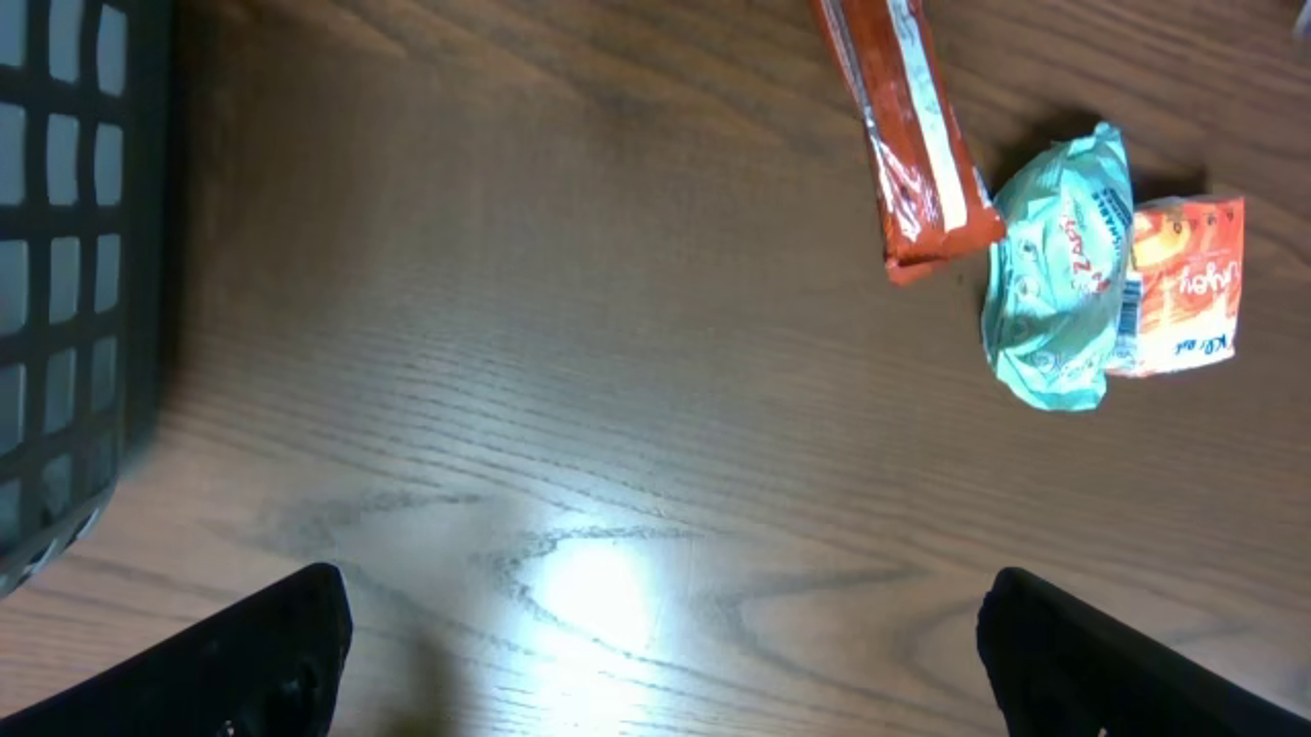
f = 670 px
Prompt: Which way sideways should the orange packet at (1185,267) move so that it sits halfway across the photo horizontally?
Response: left

Prompt: State which way the teal packet at (1068,197) must move sideways for it to be horizontally centred in the photo.
Response: left

